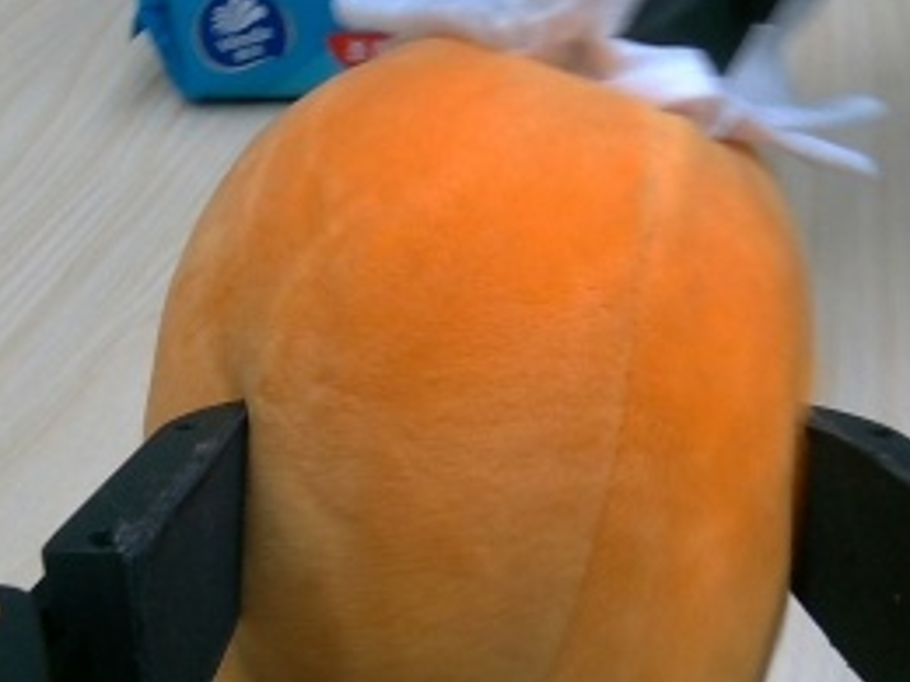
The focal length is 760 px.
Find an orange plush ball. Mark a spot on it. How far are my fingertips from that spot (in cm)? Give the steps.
Where the fingertips would meet: pixel (515, 449), depth ≈ 11.4 cm
Orange plush ball: pixel (491, 292), depth ≈ 7.7 cm
Forward = object depth − fingertip depth = 7.7 − 11.4 = -3.7 cm
Right of the fingertips ≈ -0.5 cm
Down from the fingertips ≈ -1.8 cm
Straight-line distance = √(forward² + right² + down²) = √((-3.7)² + (-0.5)² + (-1.8)²) = 4.1 cm
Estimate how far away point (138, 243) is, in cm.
25.6
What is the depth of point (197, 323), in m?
0.095
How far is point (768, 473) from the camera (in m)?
0.085
